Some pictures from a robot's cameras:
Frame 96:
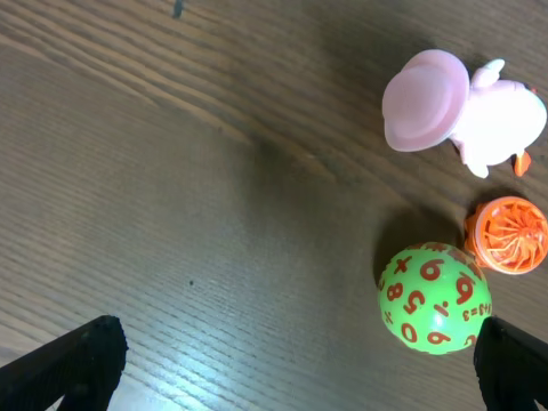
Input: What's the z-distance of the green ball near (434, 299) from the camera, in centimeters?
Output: 19.4
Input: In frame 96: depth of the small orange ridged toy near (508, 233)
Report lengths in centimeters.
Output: 23.6
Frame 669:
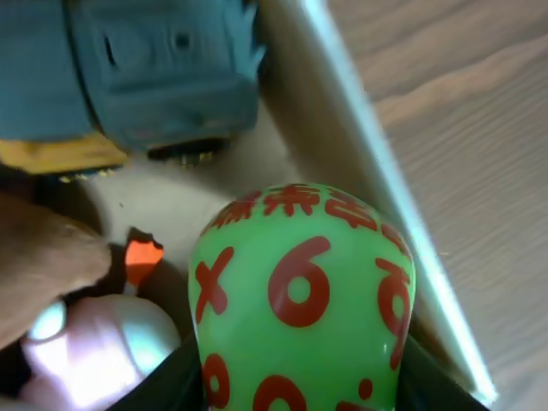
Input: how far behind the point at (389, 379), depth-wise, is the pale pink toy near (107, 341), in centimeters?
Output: 7.8
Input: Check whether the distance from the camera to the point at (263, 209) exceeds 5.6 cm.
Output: yes
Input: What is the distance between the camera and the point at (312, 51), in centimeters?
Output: 9.6
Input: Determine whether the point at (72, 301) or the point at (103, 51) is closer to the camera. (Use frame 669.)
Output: point at (103, 51)
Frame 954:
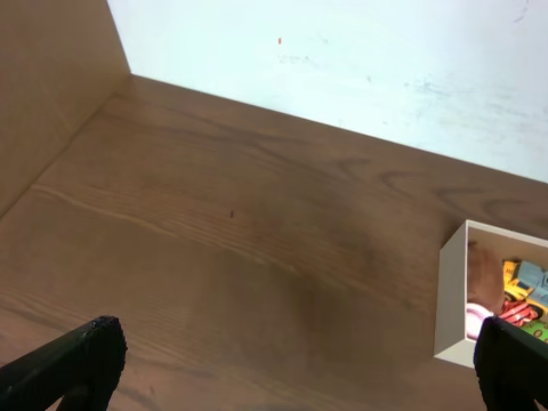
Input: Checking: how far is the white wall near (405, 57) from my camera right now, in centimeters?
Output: 61.1
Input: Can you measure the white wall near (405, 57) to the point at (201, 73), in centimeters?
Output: 41.9
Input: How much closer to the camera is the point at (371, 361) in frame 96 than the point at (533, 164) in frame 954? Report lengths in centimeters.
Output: 44.6
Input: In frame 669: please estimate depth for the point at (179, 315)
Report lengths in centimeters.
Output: 19.0
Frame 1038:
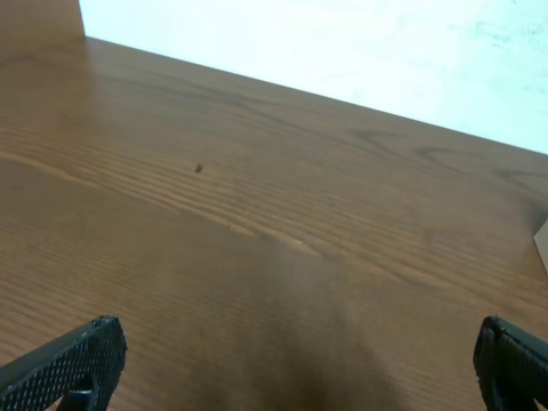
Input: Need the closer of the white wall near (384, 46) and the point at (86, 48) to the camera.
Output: white wall near (384, 46)
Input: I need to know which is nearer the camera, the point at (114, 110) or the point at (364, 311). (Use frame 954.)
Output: point at (364, 311)
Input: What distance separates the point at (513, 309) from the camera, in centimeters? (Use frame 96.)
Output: 25.7
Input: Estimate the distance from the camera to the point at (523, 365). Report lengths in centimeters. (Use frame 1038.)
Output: 7.0
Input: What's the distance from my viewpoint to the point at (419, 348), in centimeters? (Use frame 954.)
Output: 53.8
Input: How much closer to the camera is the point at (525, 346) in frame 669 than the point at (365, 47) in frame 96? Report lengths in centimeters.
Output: 4.1
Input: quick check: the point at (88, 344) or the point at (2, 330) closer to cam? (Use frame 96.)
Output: point at (88, 344)
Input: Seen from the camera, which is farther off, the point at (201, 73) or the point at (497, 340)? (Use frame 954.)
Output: point at (201, 73)
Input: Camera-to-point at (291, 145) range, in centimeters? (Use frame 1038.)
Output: 47.1
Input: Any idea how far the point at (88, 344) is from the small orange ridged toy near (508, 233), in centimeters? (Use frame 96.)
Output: 24.9
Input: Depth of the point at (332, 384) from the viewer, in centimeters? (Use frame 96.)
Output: 24.9
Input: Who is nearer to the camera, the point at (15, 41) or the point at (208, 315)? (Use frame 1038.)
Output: point at (208, 315)
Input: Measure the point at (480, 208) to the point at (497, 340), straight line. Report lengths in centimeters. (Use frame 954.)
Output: 69.4
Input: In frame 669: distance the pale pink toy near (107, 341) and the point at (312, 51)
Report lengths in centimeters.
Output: 12.5
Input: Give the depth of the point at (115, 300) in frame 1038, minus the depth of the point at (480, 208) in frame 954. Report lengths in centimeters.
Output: -41.1
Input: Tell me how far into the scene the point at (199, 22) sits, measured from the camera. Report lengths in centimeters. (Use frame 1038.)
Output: 60.0
